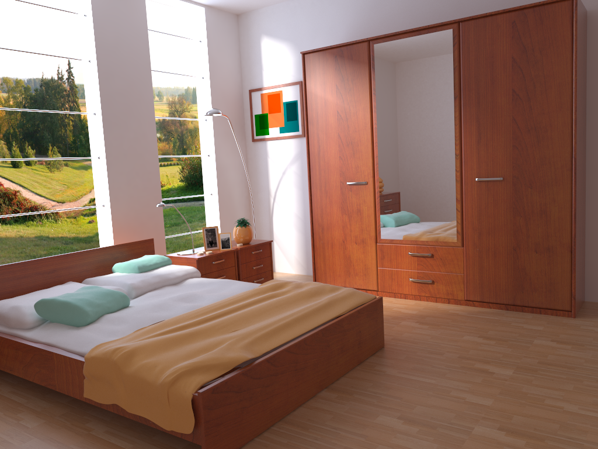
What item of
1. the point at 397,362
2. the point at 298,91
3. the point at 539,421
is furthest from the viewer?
the point at 298,91

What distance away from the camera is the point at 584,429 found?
1988 mm

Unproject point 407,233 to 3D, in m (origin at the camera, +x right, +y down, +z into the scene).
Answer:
(0.82, 0.07, 3.91)

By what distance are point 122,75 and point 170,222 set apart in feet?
9.27

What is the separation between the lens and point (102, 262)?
370 cm

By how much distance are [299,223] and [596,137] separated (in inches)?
102

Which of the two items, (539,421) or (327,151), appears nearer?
(539,421)

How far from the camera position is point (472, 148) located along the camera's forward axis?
356cm

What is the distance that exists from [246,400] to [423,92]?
2.60m

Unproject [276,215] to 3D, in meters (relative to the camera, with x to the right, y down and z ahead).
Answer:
(-0.23, -0.09, 5.21)

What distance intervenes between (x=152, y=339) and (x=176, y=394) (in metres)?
0.46

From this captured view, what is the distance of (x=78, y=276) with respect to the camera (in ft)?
11.7

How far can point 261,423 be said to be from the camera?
208 centimetres

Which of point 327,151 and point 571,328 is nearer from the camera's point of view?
point 571,328

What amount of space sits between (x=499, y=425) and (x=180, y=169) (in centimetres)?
541

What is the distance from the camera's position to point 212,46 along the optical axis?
16.1 feet

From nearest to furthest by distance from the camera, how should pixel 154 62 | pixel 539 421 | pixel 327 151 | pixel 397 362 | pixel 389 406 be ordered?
1. pixel 539 421
2. pixel 389 406
3. pixel 397 362
4. pixel 327 151
5. pixel 154 62

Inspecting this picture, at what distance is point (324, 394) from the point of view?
2414 millimetres

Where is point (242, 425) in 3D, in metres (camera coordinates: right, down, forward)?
(-0.22, 0.77, 1.99)

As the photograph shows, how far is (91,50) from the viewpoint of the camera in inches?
155

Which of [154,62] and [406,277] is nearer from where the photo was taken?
[406,277]

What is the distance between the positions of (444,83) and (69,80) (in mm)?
4260

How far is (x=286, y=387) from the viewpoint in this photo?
2.22 meters
